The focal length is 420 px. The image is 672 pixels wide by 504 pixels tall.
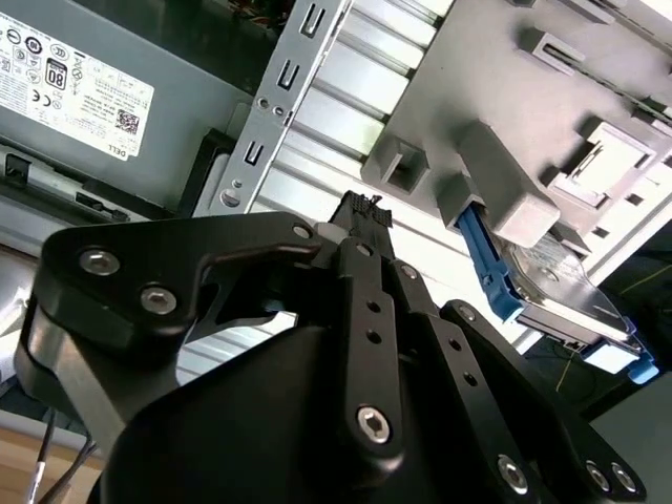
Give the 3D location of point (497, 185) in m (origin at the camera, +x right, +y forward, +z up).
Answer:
(0.102, 0.259, 0.041)

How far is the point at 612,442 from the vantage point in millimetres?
1584

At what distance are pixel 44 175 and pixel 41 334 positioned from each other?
6.56 inches

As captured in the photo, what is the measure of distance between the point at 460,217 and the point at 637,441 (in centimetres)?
167.8

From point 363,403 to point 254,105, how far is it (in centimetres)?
14.3

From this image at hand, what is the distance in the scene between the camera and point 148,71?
0.183 metres

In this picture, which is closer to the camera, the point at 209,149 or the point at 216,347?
the point at 209,149

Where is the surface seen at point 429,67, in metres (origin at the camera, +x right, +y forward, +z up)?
(0.073, 0.317, 0.140)

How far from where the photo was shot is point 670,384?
1444 millimetres

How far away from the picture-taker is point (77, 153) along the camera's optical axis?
206 mm

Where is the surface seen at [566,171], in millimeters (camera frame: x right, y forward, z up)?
(198, 352, 67)

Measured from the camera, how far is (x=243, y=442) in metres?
0.060

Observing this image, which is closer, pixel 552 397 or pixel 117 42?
pixel 552 397

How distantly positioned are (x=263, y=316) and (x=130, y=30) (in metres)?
0.148

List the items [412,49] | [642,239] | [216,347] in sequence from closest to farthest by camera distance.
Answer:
1. [412,49]
2. [642,239]
3. [216,347]

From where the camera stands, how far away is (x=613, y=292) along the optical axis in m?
1.355

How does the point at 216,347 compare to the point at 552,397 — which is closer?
the point at 552,397

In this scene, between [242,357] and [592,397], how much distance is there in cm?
199.2

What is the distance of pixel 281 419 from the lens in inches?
2.62

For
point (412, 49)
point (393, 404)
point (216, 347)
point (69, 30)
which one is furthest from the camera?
point (216, 347)

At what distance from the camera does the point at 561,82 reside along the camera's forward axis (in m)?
0.315

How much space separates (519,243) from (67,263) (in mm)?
226

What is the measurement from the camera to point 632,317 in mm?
1366
